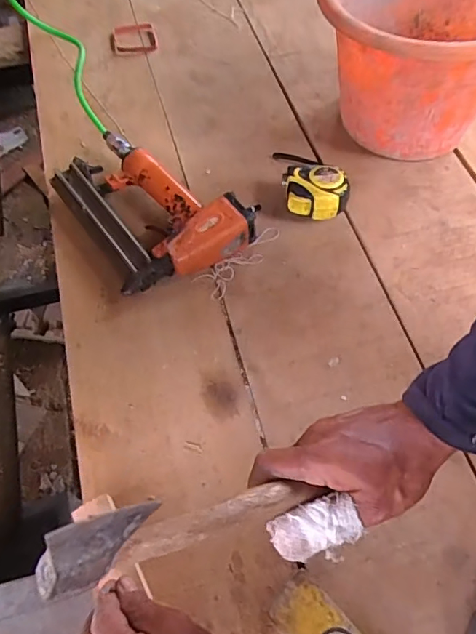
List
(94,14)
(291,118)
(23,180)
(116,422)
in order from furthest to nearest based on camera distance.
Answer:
(23,180)
(94,14)
(291,118)
(116,422)

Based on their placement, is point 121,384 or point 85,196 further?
point 85,196

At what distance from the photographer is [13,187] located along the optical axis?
67.39 inches

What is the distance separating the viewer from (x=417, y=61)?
0.555m

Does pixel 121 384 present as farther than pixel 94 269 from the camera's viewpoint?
No

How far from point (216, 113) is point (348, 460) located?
0.602 metres

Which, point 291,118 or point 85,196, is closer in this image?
point 85,196

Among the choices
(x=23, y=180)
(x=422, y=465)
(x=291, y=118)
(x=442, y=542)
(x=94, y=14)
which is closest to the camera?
(x=422, y=465)

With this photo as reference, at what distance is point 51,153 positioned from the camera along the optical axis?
733 mm

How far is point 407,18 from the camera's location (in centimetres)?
73.2

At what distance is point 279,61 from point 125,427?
0.650 metres

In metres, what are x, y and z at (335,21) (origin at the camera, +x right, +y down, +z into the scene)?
(0.113, -0.341, 0.581)

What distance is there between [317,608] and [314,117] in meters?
0.644

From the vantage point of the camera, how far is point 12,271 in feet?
2.118

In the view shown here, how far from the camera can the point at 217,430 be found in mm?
522

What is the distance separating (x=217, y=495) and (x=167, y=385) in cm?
12.9

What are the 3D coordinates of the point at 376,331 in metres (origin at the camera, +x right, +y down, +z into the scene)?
(0.159, 0.017, 0.578)

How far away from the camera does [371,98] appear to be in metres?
0.636

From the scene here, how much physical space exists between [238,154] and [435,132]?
265mm

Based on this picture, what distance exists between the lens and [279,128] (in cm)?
74.1

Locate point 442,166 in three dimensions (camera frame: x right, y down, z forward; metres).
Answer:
(0.288, -0.211, 0.708)

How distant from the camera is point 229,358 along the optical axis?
0.563m

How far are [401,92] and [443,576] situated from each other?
0.527 m
